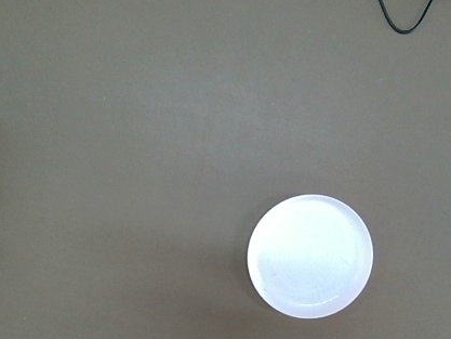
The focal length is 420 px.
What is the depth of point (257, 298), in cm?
63.9
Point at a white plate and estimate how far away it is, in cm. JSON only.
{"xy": [309, 246], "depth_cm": 62.2}
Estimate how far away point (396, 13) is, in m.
0.59
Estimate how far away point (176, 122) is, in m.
0.60
